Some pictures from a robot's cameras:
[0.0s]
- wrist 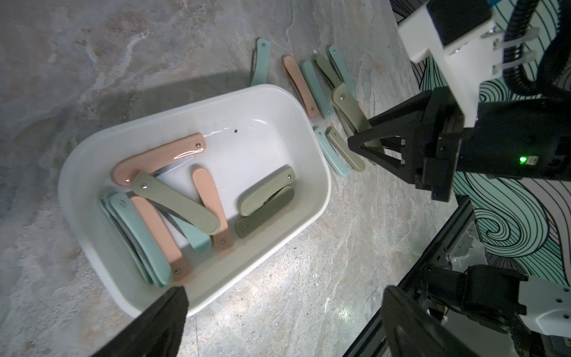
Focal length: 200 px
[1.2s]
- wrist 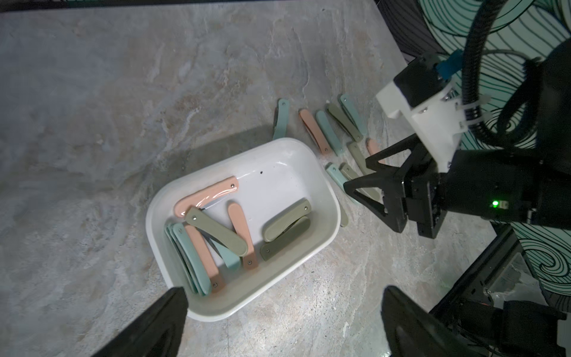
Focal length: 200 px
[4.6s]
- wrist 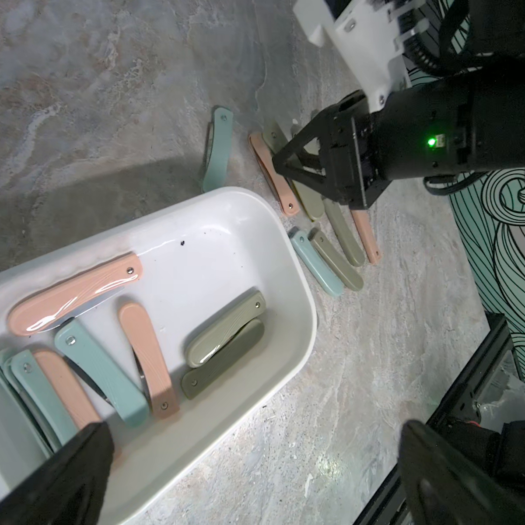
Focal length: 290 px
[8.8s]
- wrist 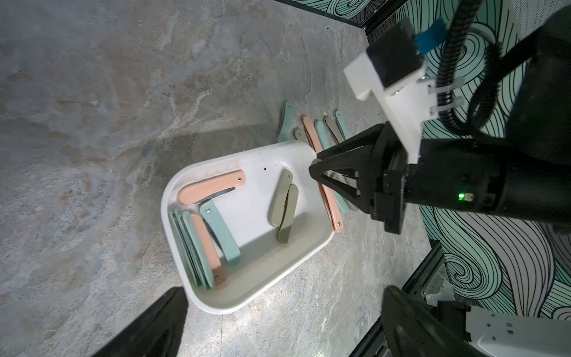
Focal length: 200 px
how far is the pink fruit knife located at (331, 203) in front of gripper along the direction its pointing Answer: 22.8 cm
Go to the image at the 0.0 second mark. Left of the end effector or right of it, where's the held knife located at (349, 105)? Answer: right
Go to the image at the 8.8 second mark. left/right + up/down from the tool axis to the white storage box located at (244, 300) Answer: 4.3 cm to the left and 13.1 cm down
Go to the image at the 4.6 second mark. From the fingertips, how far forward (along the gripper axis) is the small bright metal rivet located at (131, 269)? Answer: 16.2 cm
